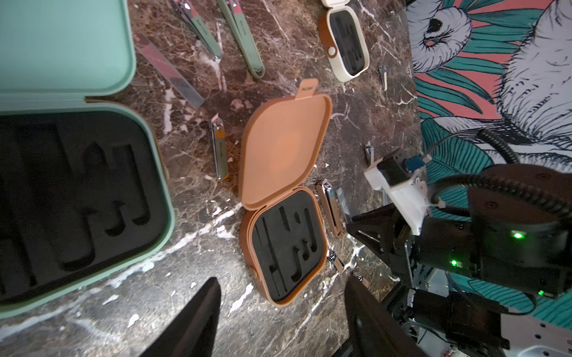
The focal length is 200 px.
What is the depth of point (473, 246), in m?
0.21
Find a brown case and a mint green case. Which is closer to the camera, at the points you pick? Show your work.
Brown case: at (284, 130), depth ≈ 17.4 cm
Mint green case: at (66, 42), depth ≈ 11.7 cm
Compare the depths: 11.7 < 17.4
Answer: mint green case
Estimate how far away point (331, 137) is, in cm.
32.8
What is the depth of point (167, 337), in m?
0.06
